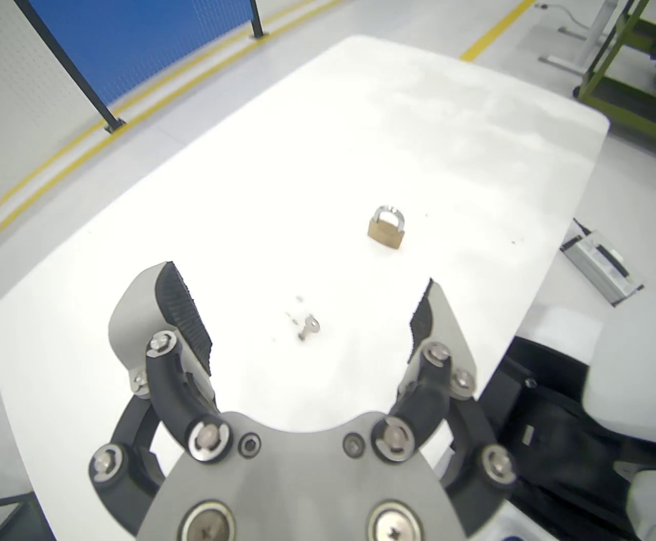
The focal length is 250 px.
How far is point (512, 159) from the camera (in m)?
0.368
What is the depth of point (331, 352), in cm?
27.1
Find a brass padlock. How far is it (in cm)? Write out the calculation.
Location: (386, 228)
Edge pixels: (370, 219), (404, 231)
Size in the image = √((404 - 370)² + (231 - 219)²) = 36 px
Actual size ≈ 4.4 cm
Distance = focal length · actual size / size in the image = 250 · 4.4 / 36 = 30.6 cm
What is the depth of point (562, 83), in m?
1.483
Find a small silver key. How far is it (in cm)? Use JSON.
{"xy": [310, 326], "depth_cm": 28.4}
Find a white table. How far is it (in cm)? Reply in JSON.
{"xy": [462, 128], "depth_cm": 40.8}
